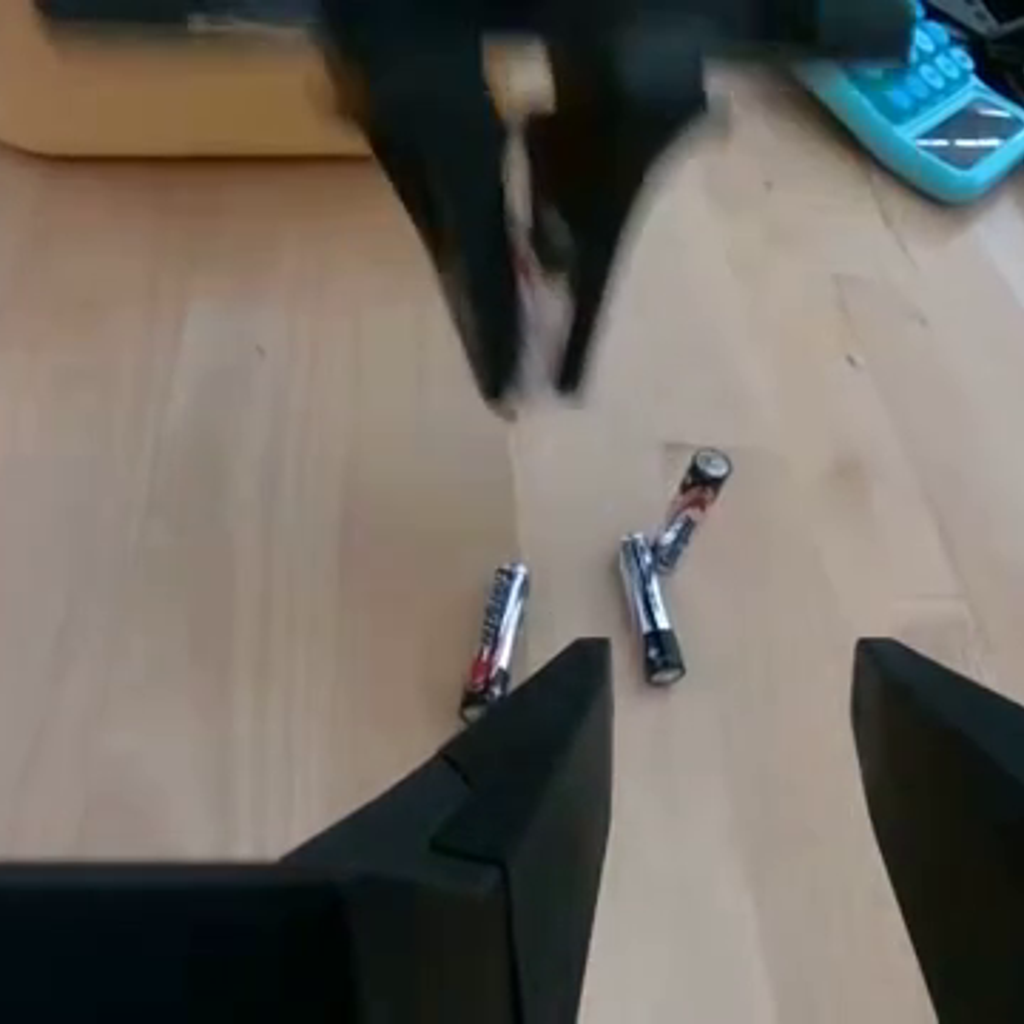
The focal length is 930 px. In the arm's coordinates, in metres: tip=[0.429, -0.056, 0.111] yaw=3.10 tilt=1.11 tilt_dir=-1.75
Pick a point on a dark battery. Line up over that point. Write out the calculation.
Dark battery: pixel (709, 470)
Going straight down, the gripper lands at: (557, 961)
Offset right in the picture ≈ 0.023 m
Offset up in the picture ≈ 0.104 m
Picture right, in the arm's axes = (cos(yaw), sin(yaw)) = (cos(3.10), sin(3.10)) = (-0.999, 0.042)
Picture up, in the arm's axes = (-sin(yaw), cos(yaw)) = (-0.042, -0.999)
Move = offset right × picture right + offset up × picture up = 0.023 × (-0.999, 0.042) + 0.104 × (-0.042, -0.999) = (-0.027, -0.103) m
Target = tip + move = (0.429, -0.056) + (-0.027, -0.103) = (0.402, -0.159) m
Distance to move = √((-0.027)² + (-0.103)²) = 0.106 m
Already lined up (within 0.02 m)? 0.106 ≥ 0.02, so no
